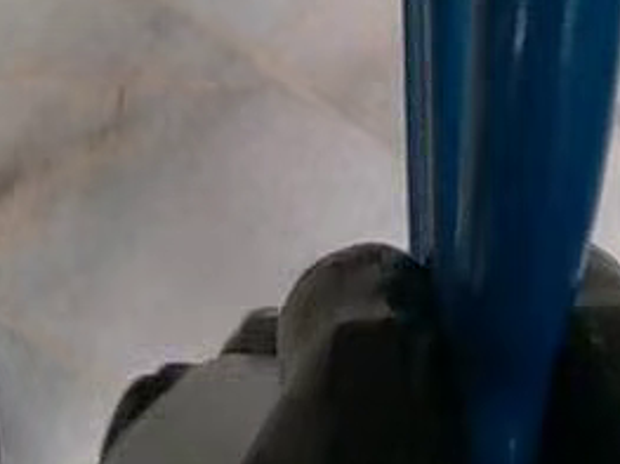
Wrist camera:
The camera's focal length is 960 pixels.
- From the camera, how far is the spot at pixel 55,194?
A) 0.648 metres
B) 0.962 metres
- A) 0.648 metres
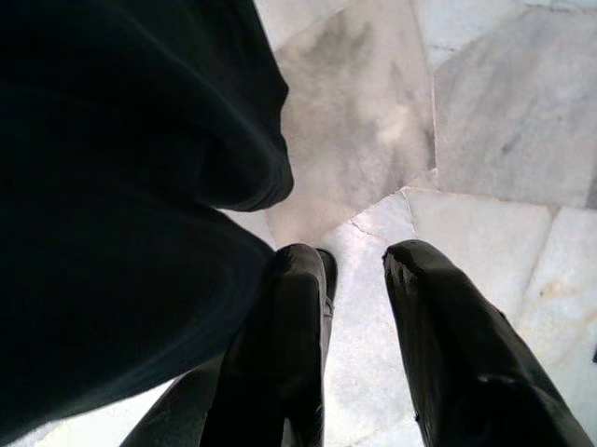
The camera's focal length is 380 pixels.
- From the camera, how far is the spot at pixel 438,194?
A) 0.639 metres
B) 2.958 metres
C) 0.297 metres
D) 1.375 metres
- A) 0.639 metres
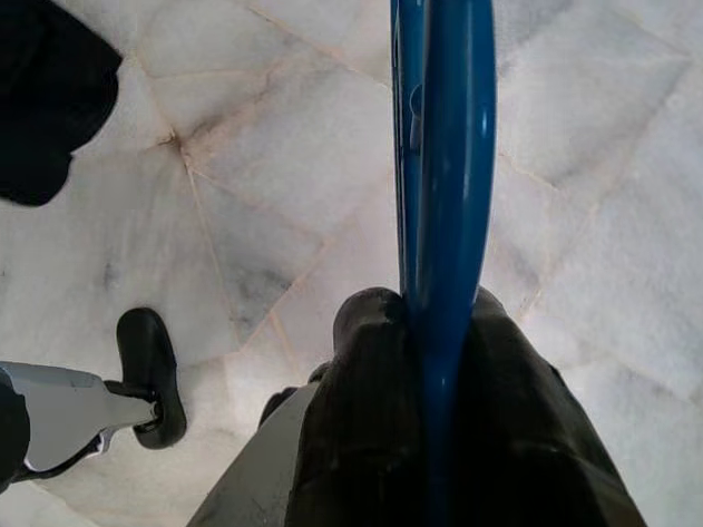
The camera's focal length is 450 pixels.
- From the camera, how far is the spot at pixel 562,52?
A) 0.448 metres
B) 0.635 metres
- B) 0.635 metres
